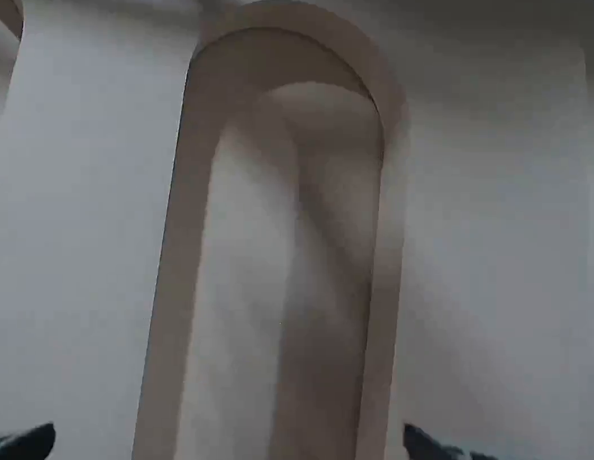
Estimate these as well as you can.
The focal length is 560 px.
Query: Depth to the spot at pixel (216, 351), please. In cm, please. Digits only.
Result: 173.6
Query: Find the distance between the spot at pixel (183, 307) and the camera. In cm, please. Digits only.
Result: 172.0
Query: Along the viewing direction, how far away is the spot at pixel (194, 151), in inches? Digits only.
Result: 72.1
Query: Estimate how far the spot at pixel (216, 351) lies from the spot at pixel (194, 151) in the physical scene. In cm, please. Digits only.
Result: 66.7
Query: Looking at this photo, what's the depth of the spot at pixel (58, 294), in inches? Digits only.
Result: 55.2
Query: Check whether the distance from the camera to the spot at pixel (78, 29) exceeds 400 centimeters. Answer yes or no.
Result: no
